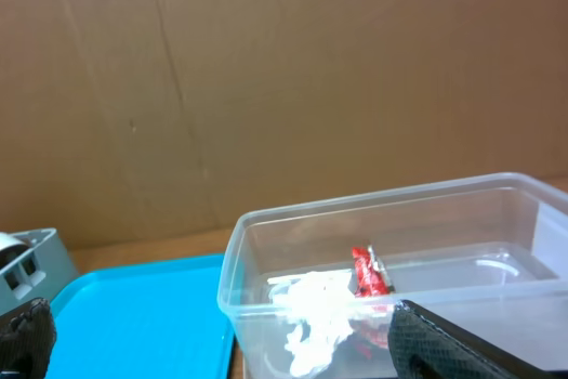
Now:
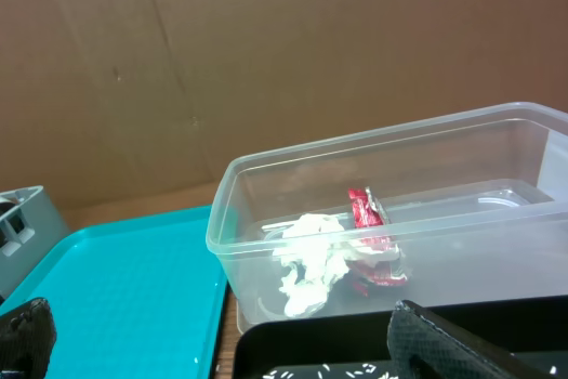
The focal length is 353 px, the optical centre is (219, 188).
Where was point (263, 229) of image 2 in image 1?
[269, 281]
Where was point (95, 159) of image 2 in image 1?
[107, 203]
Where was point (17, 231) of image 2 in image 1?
[29, 273]
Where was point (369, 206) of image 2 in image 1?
[371, 265]
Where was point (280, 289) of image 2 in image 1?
[286, 347]
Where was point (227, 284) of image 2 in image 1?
[234, 337]
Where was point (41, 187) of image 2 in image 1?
[54, 230]
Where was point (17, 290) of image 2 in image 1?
hidden
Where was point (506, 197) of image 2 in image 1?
[503, 260]
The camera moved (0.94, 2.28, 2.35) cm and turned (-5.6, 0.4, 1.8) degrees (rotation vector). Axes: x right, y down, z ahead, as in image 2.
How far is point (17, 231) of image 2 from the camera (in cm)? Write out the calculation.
In image 1: (29, 273)
Lens distortion: small
Corrected for the turn = (29, 273) rotated by (5.6, -0.4, -1.8) degrees = (32, 243)
Parallax in x = 32 - 17 = 15 px
Pixels from centre = 32 - 219 = -187 px
Depth = (focal length * move right - pixels from centre * move ahead) / parallax = (353 * 0.94 - (-187) * 2.35) / 15 = (331.82 - (-439.45)) / 15 = 771.27 / 15 = 51.4 cm
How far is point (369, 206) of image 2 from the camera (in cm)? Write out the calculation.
In image 1: (371, 265)
Lens distortion: small
Corrected for the turn = (371, 265) rotated by (5.6, -0.4, -1.8) degrees = (368, 225)
Parallax in y = 225 - 206 = 19 px
Pixels from centre = 225 - 188 = 37 px
Depth = (focal length * move down - pixels from centre * move ahead) / parallax = (353 * 2.28 - 37 * 2.35) / 19 = (804.84 - 86.95) / 19 = 717.89 / 19 = 37.8 cm
